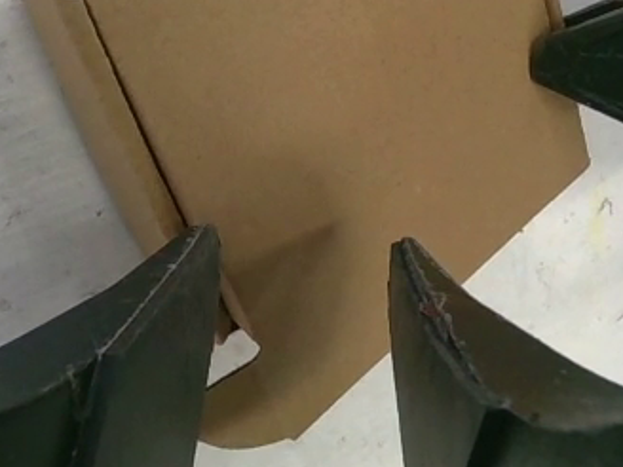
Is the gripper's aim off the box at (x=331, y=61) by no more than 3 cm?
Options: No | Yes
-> Yes
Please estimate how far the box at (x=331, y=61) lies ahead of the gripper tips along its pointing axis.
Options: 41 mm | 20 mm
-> 41 mm
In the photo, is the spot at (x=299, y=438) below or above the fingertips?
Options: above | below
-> below
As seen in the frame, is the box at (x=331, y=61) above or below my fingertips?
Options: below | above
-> above
